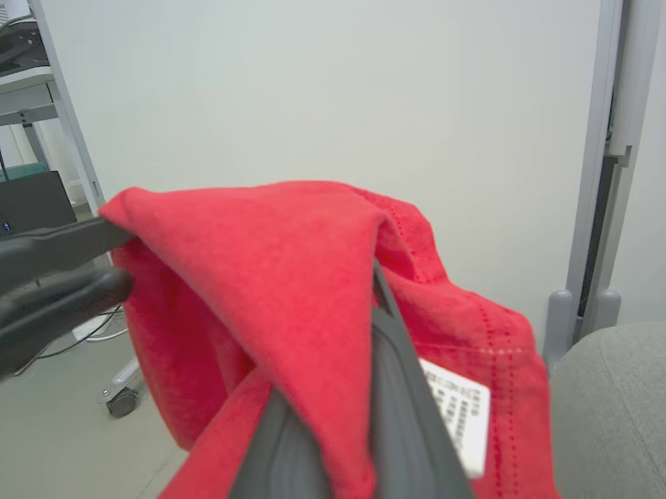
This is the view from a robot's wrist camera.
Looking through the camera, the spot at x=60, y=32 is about 25.7 inches away.
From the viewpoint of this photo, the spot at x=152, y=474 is 25.8 inches away.
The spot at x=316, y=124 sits 23.6 inches from the camera.
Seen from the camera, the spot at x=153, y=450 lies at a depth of 27.8 inches.
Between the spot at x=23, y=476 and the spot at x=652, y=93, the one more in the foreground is the spot at x=652, y=93.
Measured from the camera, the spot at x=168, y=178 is 28.5 inches away.
